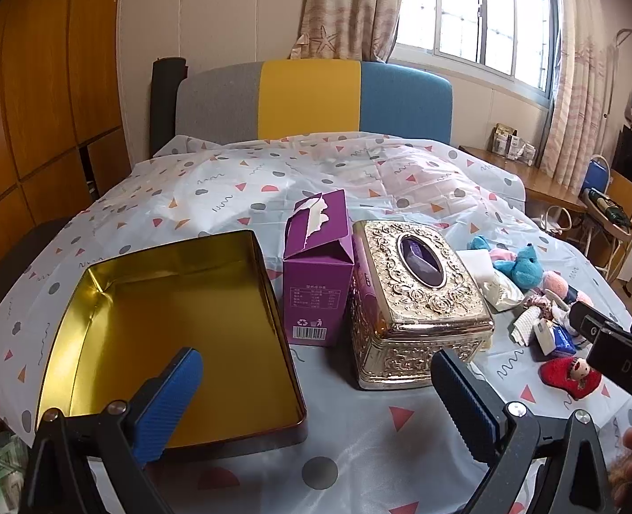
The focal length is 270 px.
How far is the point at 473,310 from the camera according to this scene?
20.5 cm

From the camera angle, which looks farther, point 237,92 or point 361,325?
point 237,92

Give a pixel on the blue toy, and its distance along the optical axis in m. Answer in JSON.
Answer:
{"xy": [521, 263], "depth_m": 0.357}

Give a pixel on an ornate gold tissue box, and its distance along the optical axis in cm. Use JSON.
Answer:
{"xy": [412, 296], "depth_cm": 21.4}

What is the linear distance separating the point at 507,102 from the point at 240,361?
1.650 metres

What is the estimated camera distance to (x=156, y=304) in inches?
12.66

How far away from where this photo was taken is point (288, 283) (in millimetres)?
233

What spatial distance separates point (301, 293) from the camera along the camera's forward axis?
0.789 feet

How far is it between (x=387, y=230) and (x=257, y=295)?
17.9 centimetres

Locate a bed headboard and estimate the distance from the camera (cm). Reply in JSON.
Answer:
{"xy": [314, 98], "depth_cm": 89.2}

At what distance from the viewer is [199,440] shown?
19.0cm

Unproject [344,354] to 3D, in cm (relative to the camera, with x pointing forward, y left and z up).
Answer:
(27.9, -3.1, -10.3)

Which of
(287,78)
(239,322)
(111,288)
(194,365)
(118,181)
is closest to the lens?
(194,365)

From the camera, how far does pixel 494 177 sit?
73.5 centimetres

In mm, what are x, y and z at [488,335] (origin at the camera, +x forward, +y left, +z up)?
(202, -155, -68)

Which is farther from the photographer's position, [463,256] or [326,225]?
[463,256]

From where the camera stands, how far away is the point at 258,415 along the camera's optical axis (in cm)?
21.8

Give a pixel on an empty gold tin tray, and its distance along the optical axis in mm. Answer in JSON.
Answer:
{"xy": [171, 336], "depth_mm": 284}

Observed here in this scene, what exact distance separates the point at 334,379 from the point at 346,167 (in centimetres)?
64.1

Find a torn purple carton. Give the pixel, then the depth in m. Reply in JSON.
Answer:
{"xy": [318, 268], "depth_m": 0.224}

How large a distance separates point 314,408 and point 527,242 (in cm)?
58.9

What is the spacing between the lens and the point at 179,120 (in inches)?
36.92
